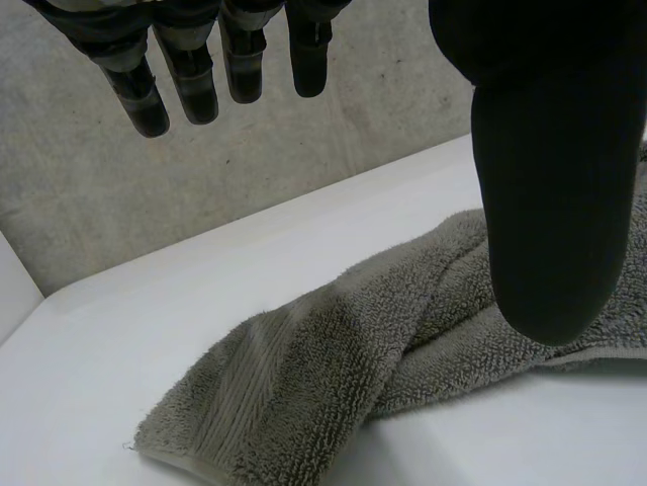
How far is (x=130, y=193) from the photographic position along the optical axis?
648mm

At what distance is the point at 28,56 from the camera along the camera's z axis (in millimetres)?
560

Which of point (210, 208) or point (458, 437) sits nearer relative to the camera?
point (458, 437)

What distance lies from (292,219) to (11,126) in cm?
43.3

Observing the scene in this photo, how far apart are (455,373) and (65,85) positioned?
660mm

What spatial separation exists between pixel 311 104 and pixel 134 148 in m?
0.300

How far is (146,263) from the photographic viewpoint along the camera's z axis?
634 mm

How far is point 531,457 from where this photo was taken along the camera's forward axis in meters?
0.175

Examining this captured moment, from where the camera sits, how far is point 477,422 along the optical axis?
198 millimetres

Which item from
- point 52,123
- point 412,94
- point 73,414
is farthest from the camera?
point 412,94

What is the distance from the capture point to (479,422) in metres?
0.197

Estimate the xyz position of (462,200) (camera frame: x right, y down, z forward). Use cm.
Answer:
(17.7, -5.8, 50.9)

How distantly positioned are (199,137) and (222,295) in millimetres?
313

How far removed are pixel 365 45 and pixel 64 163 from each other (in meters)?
0.528

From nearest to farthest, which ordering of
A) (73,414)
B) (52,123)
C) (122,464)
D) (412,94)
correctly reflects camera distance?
(122,464)
(73,414)
(52,123)
(412,94)

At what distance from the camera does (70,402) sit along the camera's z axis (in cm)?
35.5

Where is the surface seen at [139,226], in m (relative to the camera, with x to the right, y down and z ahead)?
(-0.312, -0.034, 0.665)

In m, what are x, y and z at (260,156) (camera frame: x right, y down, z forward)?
(-0.111, -0.156, 0.689)

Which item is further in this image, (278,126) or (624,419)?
(278,126)

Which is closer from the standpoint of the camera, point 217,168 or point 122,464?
point 122,464

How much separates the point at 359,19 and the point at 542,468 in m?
0.694

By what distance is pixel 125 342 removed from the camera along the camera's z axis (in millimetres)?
427

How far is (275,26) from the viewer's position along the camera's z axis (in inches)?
25.06
